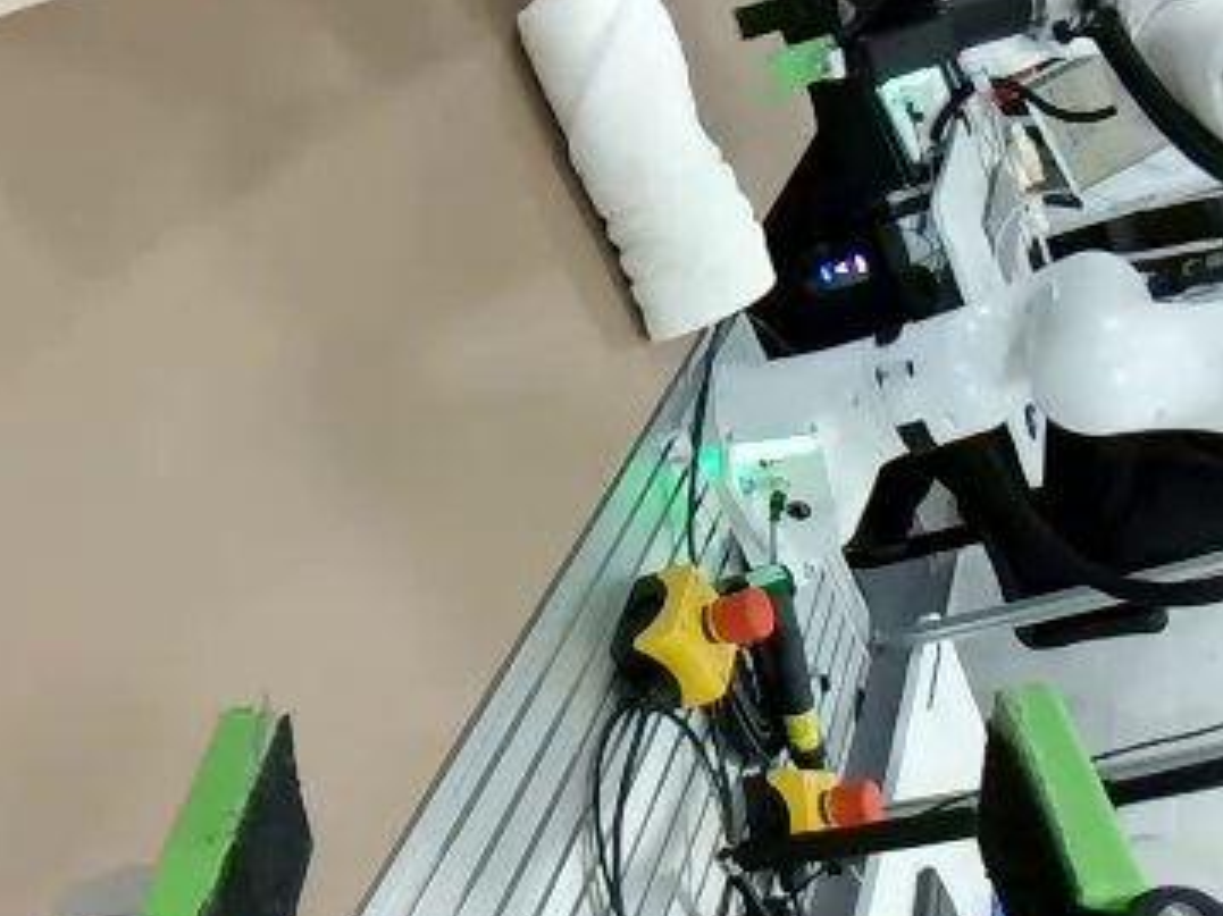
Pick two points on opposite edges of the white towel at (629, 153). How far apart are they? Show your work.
Real size ≈ 7.3 cm
Edge pixels: (578, 175), (701, 123)
Apparent size = √((701 - 578)² + (175 - 123)²) = 134 px
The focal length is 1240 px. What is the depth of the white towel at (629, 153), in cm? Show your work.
Depth = focal length · real size / apparent size = 1240 · 7.3 / 134 = 67.6 cm
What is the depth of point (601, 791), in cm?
79.7
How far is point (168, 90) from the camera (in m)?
0.428
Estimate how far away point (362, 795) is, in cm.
42.0
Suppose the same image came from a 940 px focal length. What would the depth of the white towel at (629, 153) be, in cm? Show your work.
Depth = focal length · real size / apparent size = 940 · 7.3 / 134 = 51.2 cm
